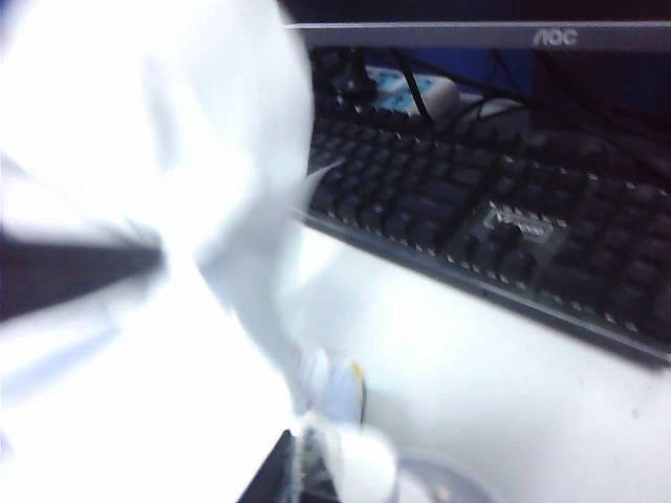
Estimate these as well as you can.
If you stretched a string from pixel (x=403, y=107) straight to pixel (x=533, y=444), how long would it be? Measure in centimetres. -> About 32.2 centimetres
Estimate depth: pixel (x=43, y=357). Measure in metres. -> About 0.127 metres
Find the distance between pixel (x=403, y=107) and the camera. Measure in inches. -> About 18.2 inches
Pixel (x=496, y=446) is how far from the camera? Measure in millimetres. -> About 255 millimetres
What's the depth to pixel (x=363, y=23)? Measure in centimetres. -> About 33.8 centimetres
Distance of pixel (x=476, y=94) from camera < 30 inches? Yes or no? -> Yes
